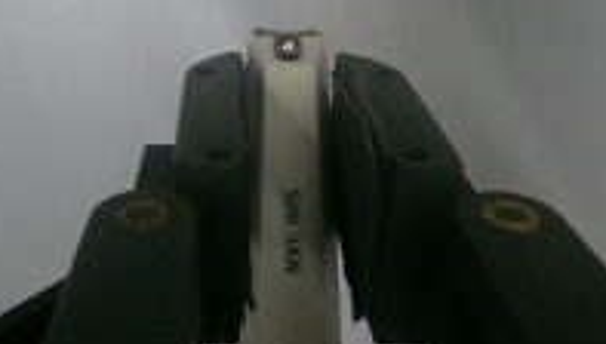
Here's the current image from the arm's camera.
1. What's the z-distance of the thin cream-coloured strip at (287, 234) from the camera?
9.2 cm
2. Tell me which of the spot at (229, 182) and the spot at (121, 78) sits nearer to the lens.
the spot at (229, 182)
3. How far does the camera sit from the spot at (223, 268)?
8.1 cm
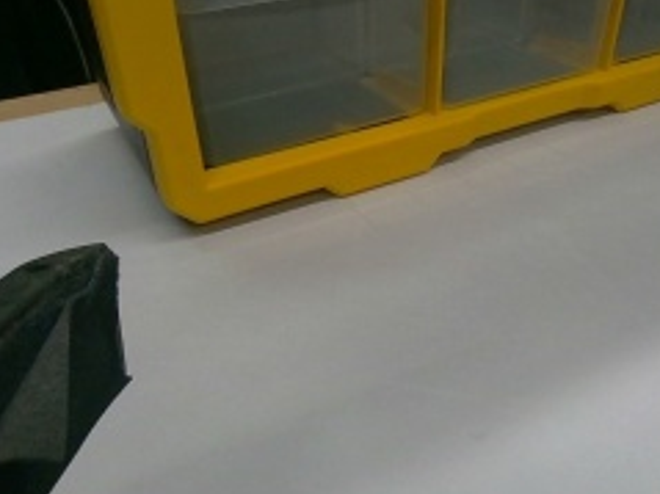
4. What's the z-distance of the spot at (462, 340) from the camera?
20.2 cm
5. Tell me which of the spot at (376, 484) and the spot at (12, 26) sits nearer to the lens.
the spot at (376, 484)
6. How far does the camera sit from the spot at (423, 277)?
23.1 cm
